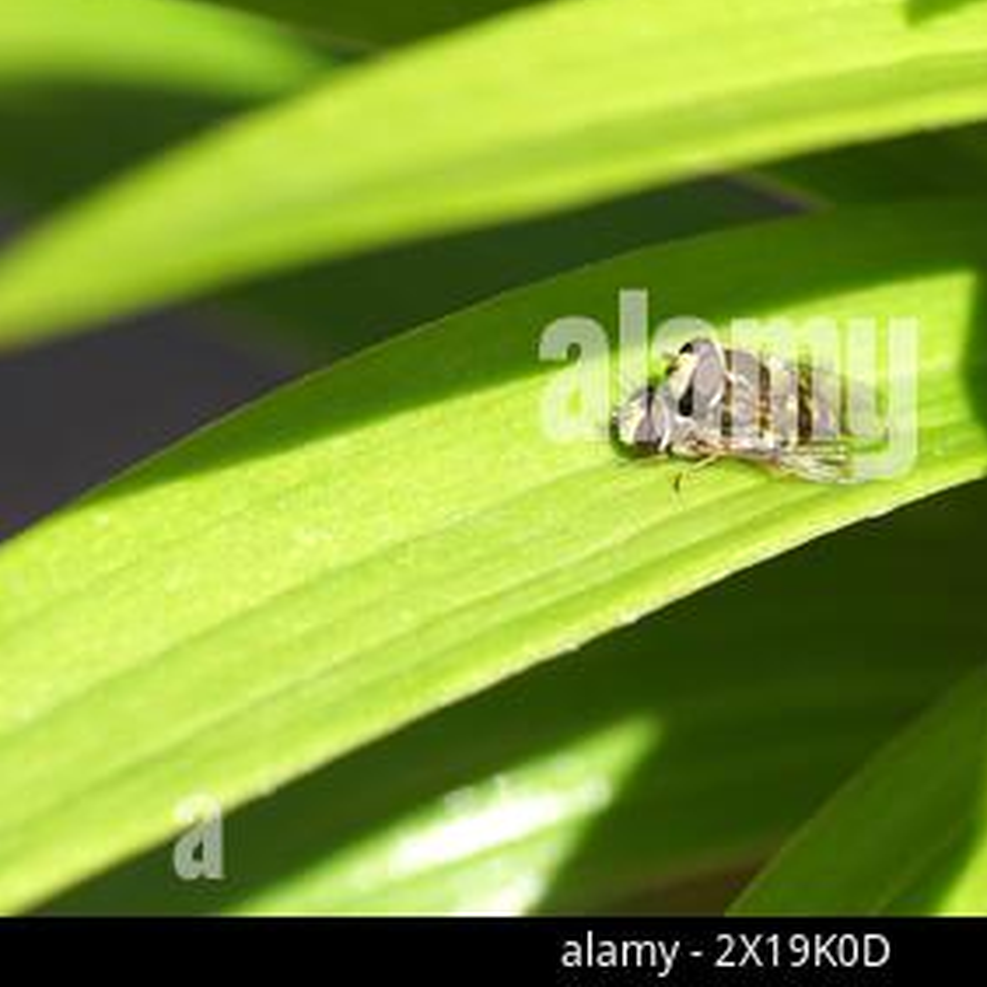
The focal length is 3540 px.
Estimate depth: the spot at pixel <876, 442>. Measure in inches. Approx. 5.8 in
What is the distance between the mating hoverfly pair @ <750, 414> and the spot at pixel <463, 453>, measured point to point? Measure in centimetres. Approx. 1.3 cm
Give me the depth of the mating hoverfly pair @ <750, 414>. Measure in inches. Approx. 6.0 in
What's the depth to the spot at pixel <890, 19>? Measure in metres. Approx. 0.136 m
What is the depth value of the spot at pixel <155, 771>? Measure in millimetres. Approx. 136 mm
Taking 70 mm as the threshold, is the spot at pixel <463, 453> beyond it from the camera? Yes
